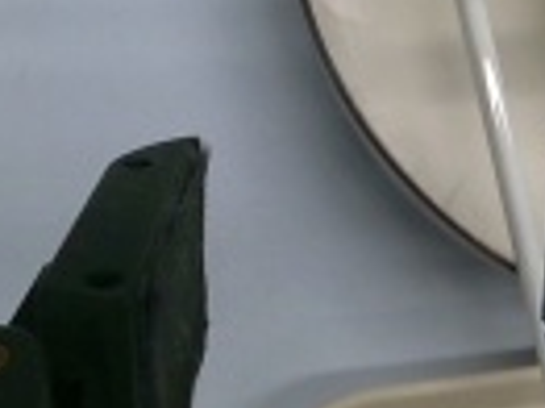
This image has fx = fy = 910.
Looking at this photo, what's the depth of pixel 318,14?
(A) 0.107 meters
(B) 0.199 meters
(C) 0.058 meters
B
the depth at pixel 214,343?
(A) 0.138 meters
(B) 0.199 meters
B
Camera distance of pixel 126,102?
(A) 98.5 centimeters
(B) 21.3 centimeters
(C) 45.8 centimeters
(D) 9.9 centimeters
B
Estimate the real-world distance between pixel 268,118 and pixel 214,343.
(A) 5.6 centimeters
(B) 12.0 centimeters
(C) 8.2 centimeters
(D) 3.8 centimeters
A
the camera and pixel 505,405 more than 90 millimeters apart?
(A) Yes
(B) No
A
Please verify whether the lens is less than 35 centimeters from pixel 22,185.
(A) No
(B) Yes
B
